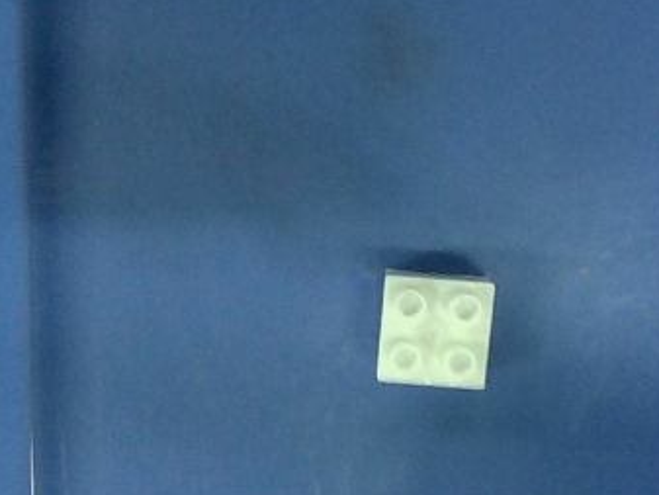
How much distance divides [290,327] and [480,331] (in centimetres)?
6.1

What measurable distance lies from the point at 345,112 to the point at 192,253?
0.215 ft

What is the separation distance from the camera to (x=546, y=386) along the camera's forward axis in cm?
28.5

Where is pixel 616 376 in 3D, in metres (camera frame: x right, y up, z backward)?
(0.092, -0.041, -0.283)

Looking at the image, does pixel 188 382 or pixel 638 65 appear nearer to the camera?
pixel 638 65

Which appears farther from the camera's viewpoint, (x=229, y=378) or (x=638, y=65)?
(x=229, y=378)

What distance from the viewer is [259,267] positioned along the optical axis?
29.0 cm

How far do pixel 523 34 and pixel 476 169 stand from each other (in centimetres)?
4.2

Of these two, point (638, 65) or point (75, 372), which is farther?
point (75, 372)

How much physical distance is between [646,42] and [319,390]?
5.80 inches

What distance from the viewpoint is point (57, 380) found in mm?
299

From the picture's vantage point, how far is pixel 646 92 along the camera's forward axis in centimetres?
27.3

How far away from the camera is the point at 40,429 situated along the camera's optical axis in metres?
0.300

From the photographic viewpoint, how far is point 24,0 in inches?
11.17

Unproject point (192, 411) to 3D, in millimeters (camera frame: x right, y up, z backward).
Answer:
(-45, -54, -297)

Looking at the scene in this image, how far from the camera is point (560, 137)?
0.277 m

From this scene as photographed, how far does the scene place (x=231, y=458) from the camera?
0.298m

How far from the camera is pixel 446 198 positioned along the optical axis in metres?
0.282

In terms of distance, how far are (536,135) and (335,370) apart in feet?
0.319

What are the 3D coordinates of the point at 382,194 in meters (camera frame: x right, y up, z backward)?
(0.017, 0.016, -0.284)

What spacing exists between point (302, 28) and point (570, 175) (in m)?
0.093
